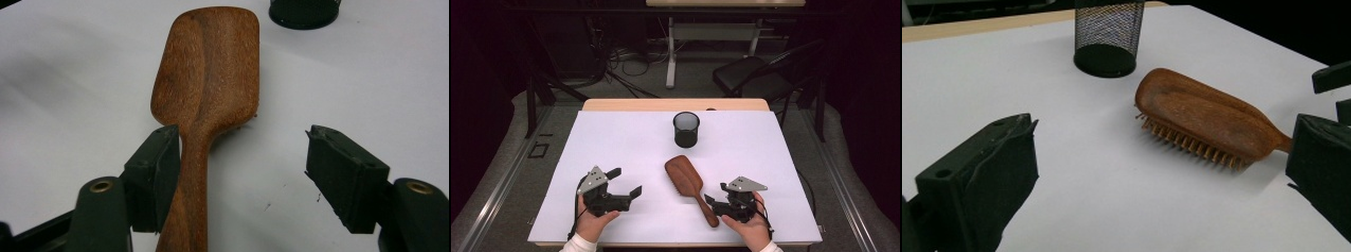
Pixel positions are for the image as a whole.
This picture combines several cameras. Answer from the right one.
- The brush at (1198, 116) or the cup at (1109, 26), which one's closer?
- The brush.
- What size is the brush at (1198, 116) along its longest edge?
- 130 millimetres.
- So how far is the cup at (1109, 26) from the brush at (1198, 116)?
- 148 millimetres.
